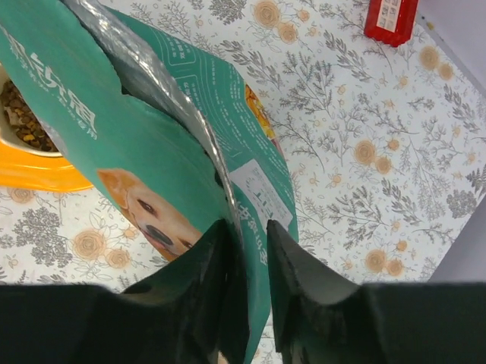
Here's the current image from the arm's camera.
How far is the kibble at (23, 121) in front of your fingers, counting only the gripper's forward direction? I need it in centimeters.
21.3

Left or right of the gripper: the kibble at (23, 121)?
left

